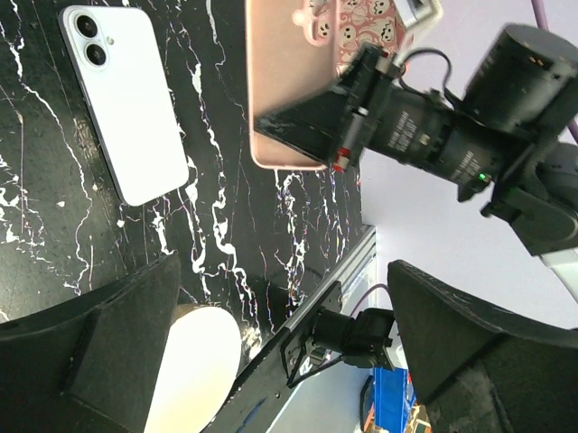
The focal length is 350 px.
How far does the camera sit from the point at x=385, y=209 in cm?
The point at x=385, y=209 has a depth from the camera of 80.7 centimetres.

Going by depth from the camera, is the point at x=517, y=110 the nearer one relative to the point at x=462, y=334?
no

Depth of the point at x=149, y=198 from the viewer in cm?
The point at x=149, y=198 lies at roughly 30.3 centimetres from the camera.

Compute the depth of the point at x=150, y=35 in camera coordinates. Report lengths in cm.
The estimated depth of the point at x=150, y=35 from the camera is 28.3 centimetres.

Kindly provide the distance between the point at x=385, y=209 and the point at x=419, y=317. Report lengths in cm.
The direct distance between the point at x=385, y=209 and the point at x=419, y=317 works out to 71.5 centimetres.

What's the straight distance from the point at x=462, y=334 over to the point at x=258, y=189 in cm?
The vector from the point at x=462, y=334 to the point at x=258, y=189 has a length of 36.9 centimetres.

